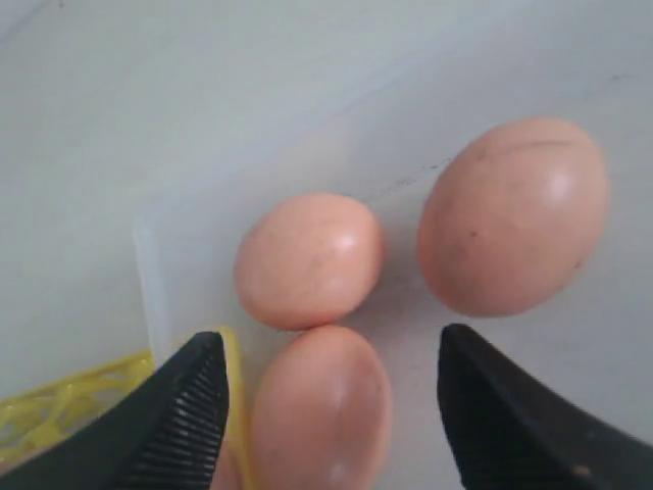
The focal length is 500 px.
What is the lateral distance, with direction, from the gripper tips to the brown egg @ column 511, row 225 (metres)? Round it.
0.04 metres to the right
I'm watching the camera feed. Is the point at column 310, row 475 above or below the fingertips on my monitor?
below
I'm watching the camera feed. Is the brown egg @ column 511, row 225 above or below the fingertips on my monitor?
above
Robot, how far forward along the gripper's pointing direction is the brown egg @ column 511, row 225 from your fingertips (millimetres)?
about 10 millimetres
